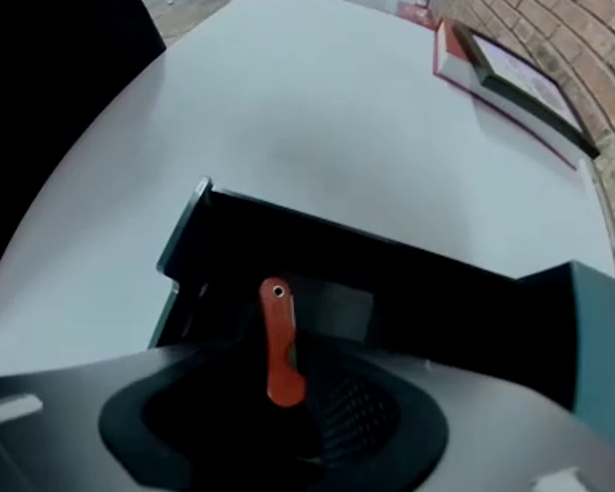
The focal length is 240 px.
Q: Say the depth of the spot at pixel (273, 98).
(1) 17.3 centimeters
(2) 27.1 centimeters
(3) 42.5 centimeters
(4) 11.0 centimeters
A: 1
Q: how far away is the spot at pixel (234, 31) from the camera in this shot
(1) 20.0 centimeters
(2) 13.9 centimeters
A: 1
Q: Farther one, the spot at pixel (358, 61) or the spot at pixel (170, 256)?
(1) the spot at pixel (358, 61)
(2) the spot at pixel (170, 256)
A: 1
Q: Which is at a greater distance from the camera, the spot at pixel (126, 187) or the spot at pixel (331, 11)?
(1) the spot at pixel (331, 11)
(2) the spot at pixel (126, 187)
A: 1
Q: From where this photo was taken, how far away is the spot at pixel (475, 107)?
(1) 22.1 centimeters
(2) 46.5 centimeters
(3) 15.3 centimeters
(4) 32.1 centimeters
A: 1
